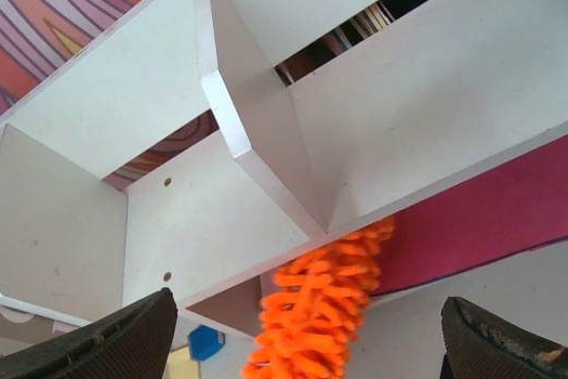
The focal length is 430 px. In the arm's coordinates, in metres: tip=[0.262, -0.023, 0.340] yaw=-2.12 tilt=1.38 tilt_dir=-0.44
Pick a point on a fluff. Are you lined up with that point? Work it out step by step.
Fluff: at (305, 303)
Where the gripper would land, going straight down: (394, 358)
Gap right in the image ≈ -0.070 m
Gap up in the image ≈ 0.052 m
Image right, in the arm's axes = (cos(yaw), sin(yaw)) = (cos(-2.12), sin(-2.12)) = (-0.522, -0.853)
Image up, in the arm's axes = (-sin(yaw), cos(yaw)) = (0.853, -0.522)
Move = gap right · image right + gap up · image up = -0.070 · (-0.522, -0.853) + 0.052 · (0.853, -0.522) = (0.081, 0.033) m
Target = tip + move = (0.262, -0.023) + (0.081, 0.033) = (0.343, 0.010) m
Distance to move = √(0.081² + 0.033²) = 0.087 m
Lined up (within 0.02 m)? 0.087 ≥ 0.02, so no
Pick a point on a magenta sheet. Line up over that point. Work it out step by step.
Magenta sheet: at (509, 217)
Where the gripper would land, going straight down: (394, 358)
Gap right in the image ≈ 0.064 m
Gap up in the image ≈ 0.127 m
Image right, in the arm's axes = (cos(yaw), sin(yaw)) = (cos(-2.12), sin(-2.12)) = (-0.522, -0.853)
Image up, in the arm's axes = (-sin(yaw), cos(yaw)) = (0.853, -0.522)
Move = gap right · image right + gap up · image up = 0.064 · (-0.522, -0.853) + 0.127 · (0.853, -0.522) = (0.075, -0.121) m
Target = tip + move = (0.262, -0.023) + (0.075, -0.121) = (0.337, -0.144) m
Distance to move = √(0.075² + (-0.121)²) = 0.142 m
Lined up to begin with (within 0.02 m)? 0.142 ≥ 0.02, so no
